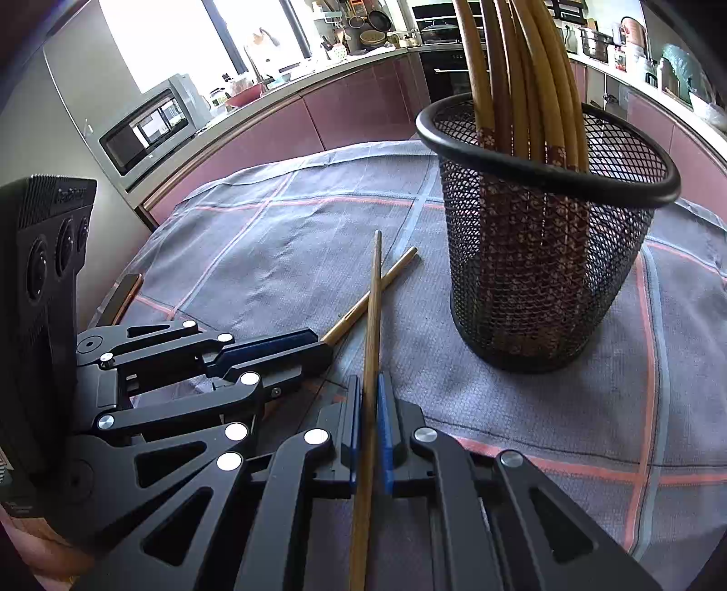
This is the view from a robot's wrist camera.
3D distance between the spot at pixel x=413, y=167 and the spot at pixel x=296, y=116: 0.903 meters
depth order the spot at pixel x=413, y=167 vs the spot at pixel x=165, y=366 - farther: the spot at pixel x=413, y=167
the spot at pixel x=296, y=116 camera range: 0.824 meters
